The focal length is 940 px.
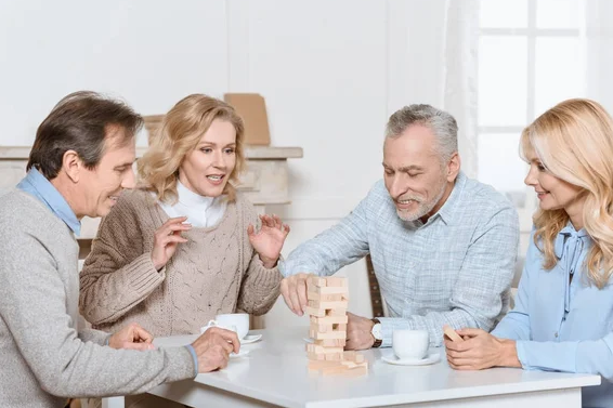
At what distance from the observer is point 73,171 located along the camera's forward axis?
6.92ft

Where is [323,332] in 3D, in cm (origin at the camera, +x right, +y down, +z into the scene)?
(4, 29, 209)

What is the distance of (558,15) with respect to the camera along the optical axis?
14.4ft

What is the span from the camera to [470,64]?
447 centimetres

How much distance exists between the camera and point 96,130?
2.12 m

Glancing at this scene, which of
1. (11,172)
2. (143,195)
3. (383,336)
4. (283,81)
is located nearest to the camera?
(383,336)

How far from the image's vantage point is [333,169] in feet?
15.0

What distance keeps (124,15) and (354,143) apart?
4.12ft

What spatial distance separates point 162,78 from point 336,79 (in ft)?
2.83

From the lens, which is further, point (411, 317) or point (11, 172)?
point (11, 172)

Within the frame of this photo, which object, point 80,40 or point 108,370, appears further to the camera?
point 80,40

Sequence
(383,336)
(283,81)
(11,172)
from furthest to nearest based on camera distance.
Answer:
(283,81)
(11,172)
(383,336)

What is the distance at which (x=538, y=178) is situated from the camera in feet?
7.62

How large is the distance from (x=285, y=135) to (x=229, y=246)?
1.57 meters

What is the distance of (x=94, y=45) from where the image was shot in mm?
4128

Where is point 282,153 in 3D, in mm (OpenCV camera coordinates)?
(-105, -220, 4056)

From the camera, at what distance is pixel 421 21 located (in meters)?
4.57

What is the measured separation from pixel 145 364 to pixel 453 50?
294 centimetres

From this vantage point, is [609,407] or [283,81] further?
[283,81]

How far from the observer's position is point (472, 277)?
2.52 m

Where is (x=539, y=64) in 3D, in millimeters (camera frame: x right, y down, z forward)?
(1096, -656, 4411)

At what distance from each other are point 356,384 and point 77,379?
22.2 inches

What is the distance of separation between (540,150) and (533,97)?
2.24 m
